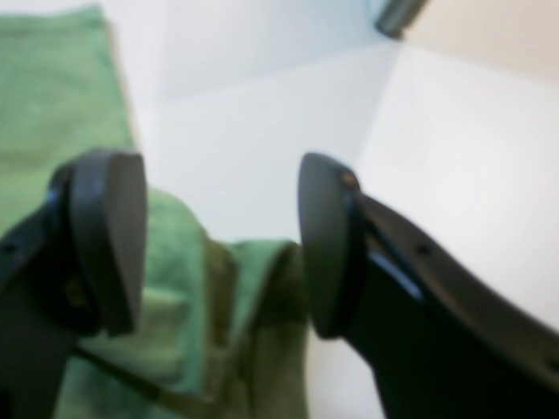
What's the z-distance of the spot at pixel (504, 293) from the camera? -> 26.3cm
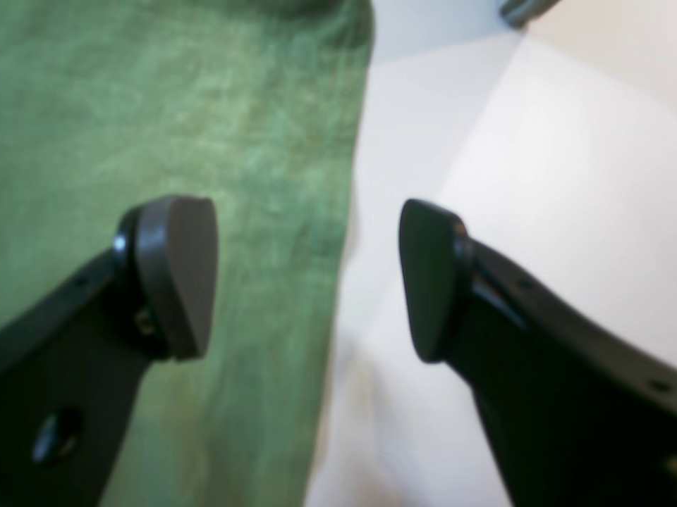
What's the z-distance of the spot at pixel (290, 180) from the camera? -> 20.4cm
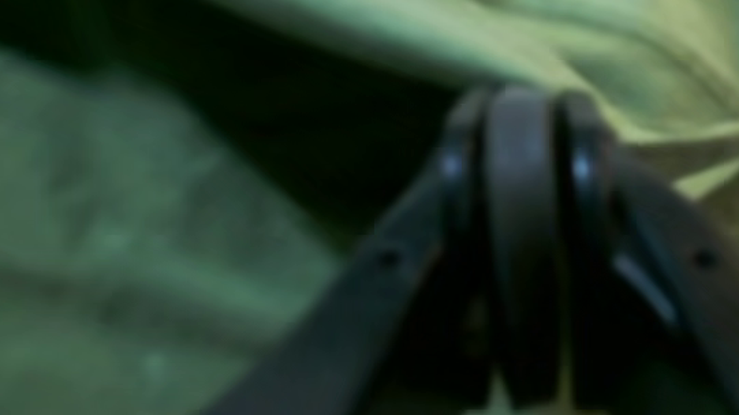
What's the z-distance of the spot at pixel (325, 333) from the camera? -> 7.7cm
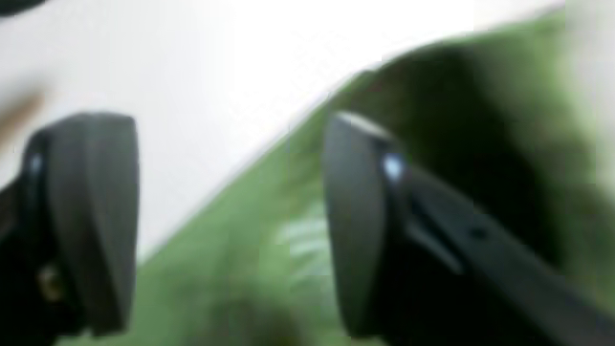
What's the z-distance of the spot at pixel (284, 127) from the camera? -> 23.3cm
